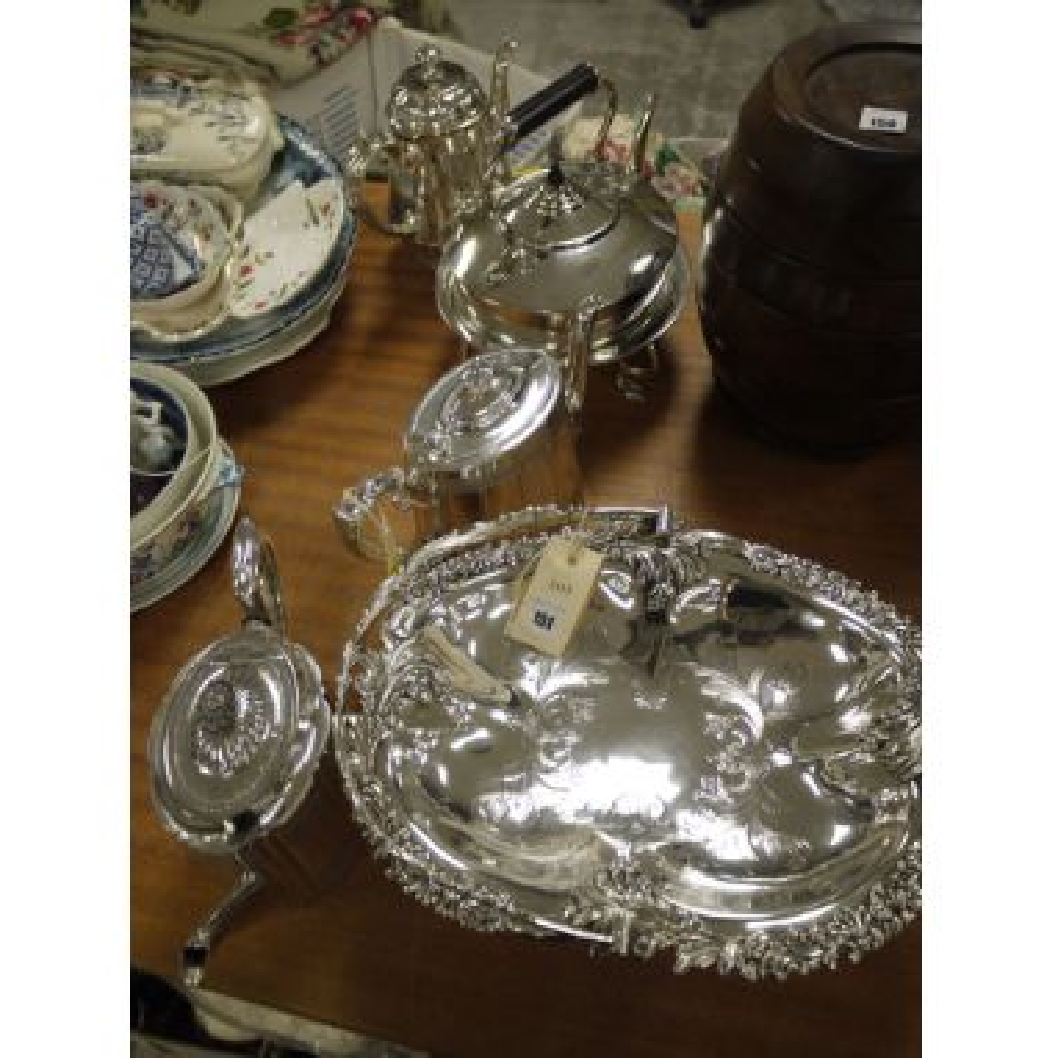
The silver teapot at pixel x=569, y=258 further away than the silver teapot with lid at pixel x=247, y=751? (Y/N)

Y

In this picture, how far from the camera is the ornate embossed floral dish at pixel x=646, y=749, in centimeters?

99.0 cm

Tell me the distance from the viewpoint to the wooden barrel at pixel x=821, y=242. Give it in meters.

0.993 m

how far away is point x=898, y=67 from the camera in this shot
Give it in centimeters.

100.4 cm

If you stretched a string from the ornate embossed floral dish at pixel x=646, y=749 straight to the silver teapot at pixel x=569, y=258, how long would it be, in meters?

0.361 m

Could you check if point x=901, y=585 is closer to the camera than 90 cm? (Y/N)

N

